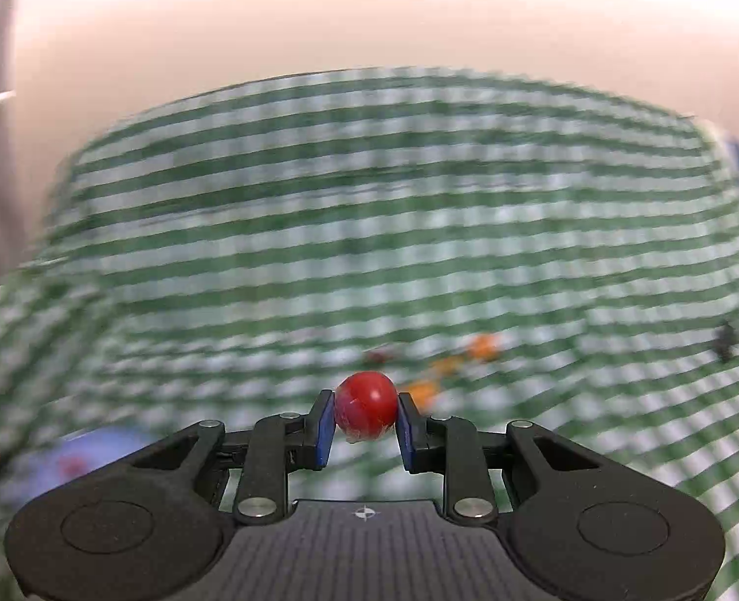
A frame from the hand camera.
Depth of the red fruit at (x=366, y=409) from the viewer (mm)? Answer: 119mm from the camera.
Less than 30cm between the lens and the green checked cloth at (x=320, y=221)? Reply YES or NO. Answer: NO
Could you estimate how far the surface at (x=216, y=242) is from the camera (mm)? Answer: 546mm or so.
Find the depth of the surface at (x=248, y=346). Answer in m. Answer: I'd say 0.534m.
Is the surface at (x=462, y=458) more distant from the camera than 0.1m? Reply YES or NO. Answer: NO
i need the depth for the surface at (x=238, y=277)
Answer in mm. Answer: It's roughly 556mm from the lens.
